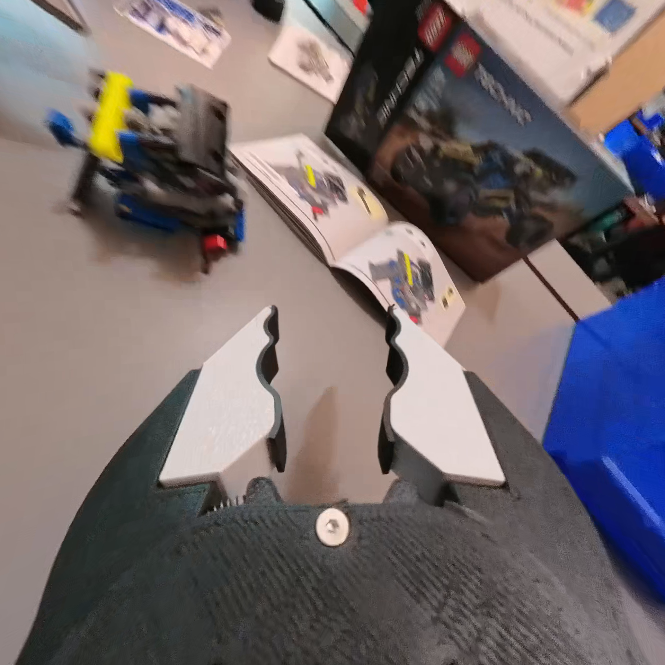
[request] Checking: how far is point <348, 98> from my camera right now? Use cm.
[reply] Roughly 27.8cm from the viewpoint.
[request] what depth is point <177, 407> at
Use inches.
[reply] It's about 3.0in away.
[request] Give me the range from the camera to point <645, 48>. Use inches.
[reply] Somewhere near 11.1in.
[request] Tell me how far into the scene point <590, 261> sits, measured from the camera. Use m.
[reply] Estimated at 1.602m.
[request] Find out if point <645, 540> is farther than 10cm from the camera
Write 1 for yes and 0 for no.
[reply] 1
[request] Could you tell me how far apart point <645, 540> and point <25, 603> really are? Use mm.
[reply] Roughly 389mm in a straight line.
